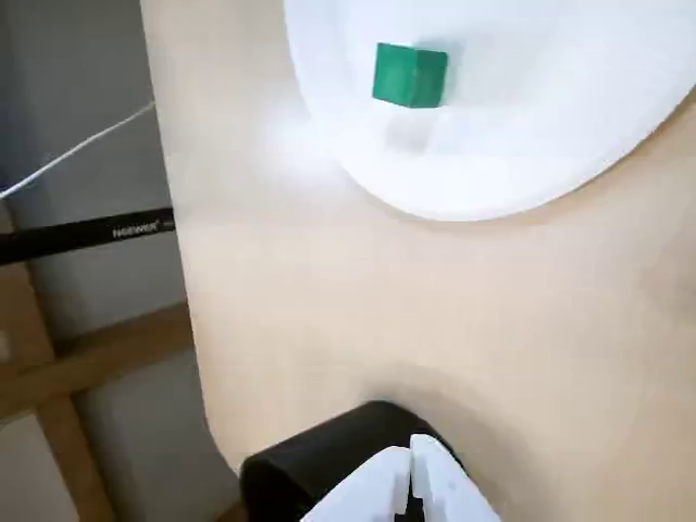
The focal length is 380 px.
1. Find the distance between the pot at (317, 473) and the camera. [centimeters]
approx. 18.3 centimeters
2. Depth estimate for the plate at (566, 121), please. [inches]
approx. 5.2 inches
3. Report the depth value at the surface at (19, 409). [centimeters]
approx. 72.2 centimeters
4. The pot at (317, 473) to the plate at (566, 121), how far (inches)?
approx. 7.1 inches
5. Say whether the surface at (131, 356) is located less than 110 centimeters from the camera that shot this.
yes
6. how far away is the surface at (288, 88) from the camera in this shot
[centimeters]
approx. 21.9 centimeters
